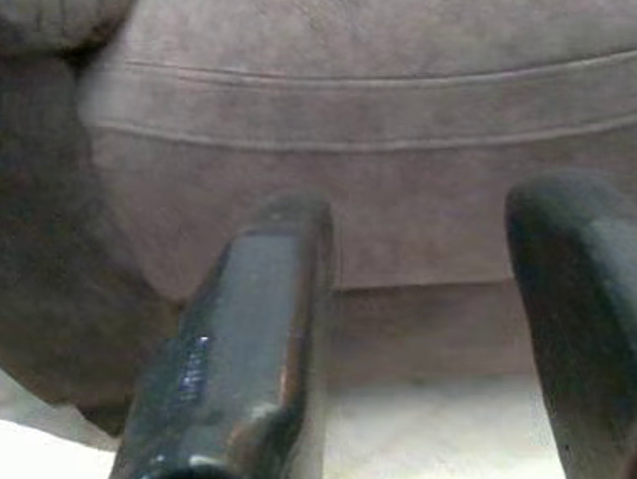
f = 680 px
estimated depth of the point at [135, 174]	16 in.
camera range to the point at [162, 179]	16 in.
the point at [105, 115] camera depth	15 in.
